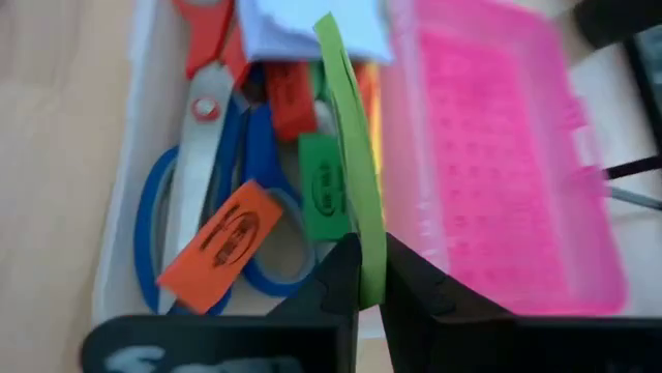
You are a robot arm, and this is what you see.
Query: Planning a pinch grasp on the orange eraser: how wide is it? In metres, please. Leave out the unit.
Result: 0.02
Query: What's the span of the orange eraser along its longest direction? In metres, please. Leave out the unit.
Result: 0.05
Query: Please compute the straight-line distance between the pink perforated lid @ [507, 155] and the orange eraser @ [222, 244]. In metres, please. Leave out the unit.
Result: 0.22
Query: Can you tell how far the orange eraser is from the camera? In metres, please. Leave out the unit.
Result: 0.12
